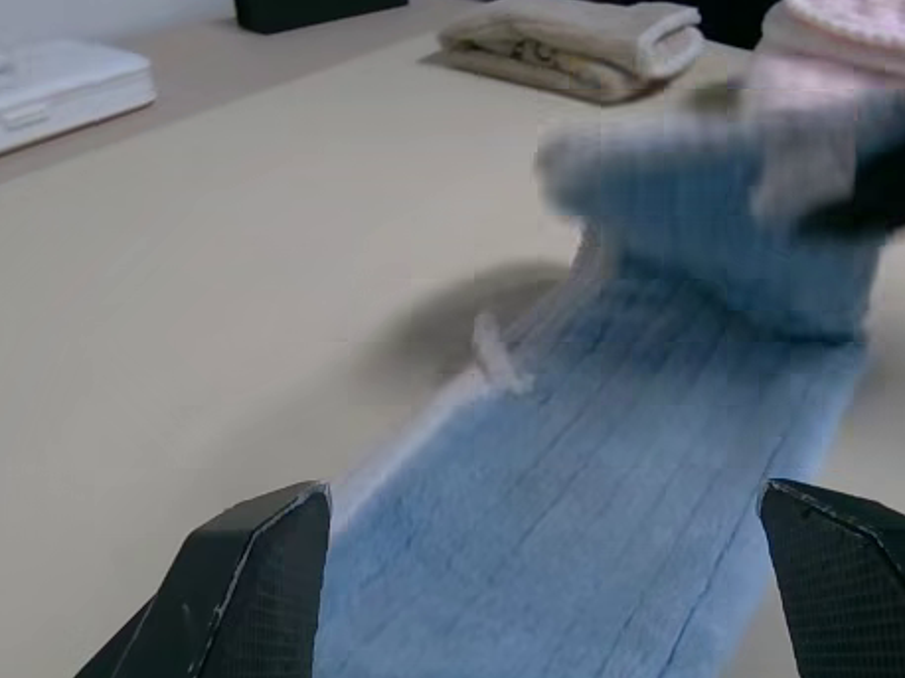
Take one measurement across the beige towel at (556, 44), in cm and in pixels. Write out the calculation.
Physical span ≈ 18.6 cm
Opposite edges: (439, 33), (695, 59)
Apparent span = sqrt((695 - 439)^2 + (59 - 33)^2) = 257 px
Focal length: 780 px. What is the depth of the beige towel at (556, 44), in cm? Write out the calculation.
Depth = focal length * physical span / apparent span = 780 * 18.6 / 257 = 56.5 cm
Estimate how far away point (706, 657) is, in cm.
17.6
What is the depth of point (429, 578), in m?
0.19
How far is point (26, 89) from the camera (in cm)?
43.2
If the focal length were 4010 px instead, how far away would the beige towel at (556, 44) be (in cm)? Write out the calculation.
Depth = focal length * physical span / apparent span = 4010 * 18.6 / 257 = 290.2 cm
